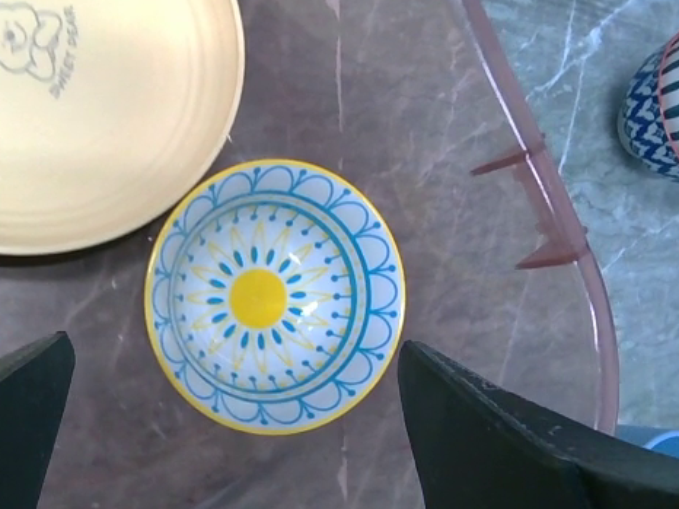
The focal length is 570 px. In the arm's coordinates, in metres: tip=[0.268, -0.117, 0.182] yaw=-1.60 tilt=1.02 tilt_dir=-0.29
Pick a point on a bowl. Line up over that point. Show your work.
Bowl: at (276, 293)
Spot straight below the gripper: (153, 342)
Error right in the picture ≈ 0.072 m
Error up in the picture ≈ 0.025 m
Picture right, in the arm's axes = (cos(yaw), sin(yaw)) = (cos(-1.60), sin(-1.60)) = (-0.029, -1.000)
Picture up, in the arm's axes = (-sin(yaw), cos(yaw)) = (1.000, -0.029)
Move = error right * picture right + error up * picture up = 0.072 * (-0.029, -1.000) + 0.025 * (1.000, -0.029) = (0.023, -0.073) m
Goal = tip + move = (0.268, -0.117) + (0.023, -0.073) = (0.291, -0.190) m
Length of the move = sqrt(0.023^2 + (-0.073)^2) = 0.077 m
Lined up before the move (within 0.02 m)? 0.077 >= 0.02, so no
